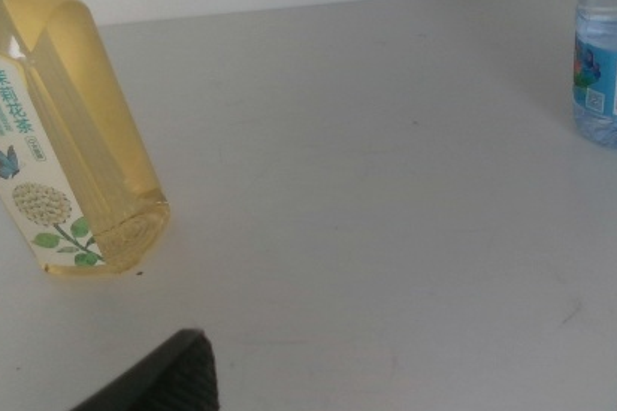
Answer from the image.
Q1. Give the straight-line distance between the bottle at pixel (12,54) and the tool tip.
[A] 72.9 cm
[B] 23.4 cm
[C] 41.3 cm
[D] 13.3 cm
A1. [B] 23.4 cm

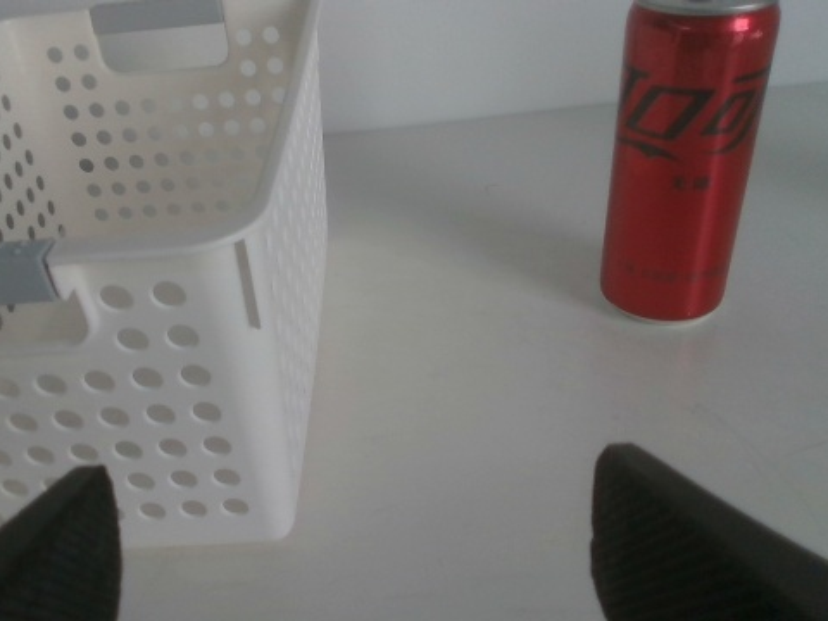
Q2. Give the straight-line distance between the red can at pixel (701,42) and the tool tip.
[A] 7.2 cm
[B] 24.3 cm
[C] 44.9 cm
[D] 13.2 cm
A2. [B] 24.3 cm

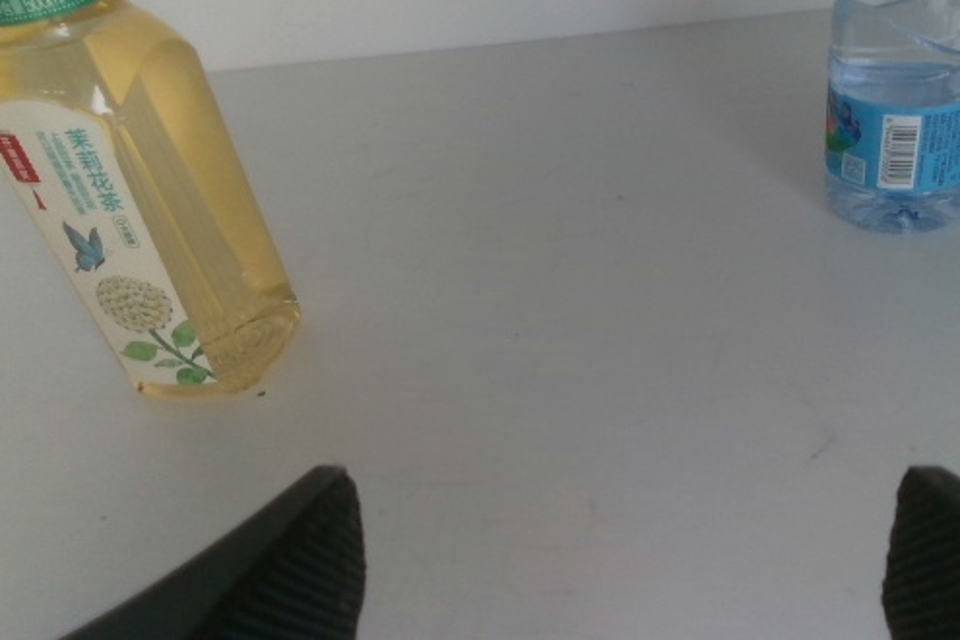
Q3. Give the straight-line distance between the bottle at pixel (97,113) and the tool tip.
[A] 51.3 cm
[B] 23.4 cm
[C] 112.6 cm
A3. [B] 23.4 cm

